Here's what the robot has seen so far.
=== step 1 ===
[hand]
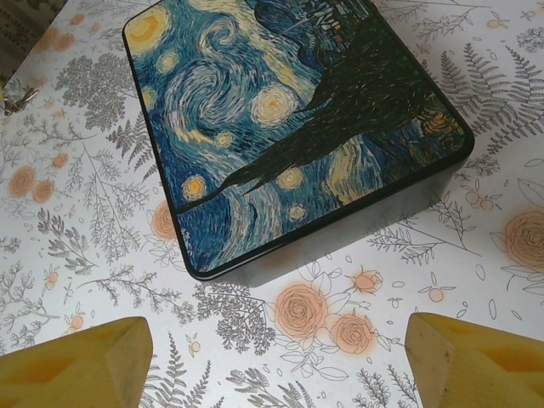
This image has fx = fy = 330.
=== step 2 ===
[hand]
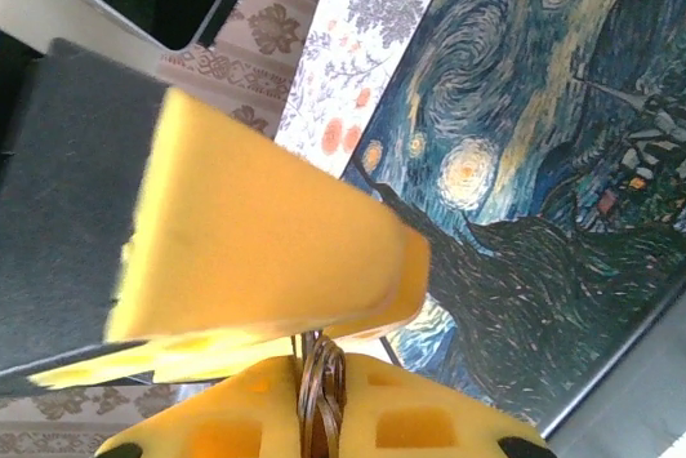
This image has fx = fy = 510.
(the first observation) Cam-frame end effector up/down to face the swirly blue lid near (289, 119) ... Up.
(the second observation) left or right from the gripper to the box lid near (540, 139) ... Right.
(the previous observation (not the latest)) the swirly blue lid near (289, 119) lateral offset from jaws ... Right: 0.01 m.
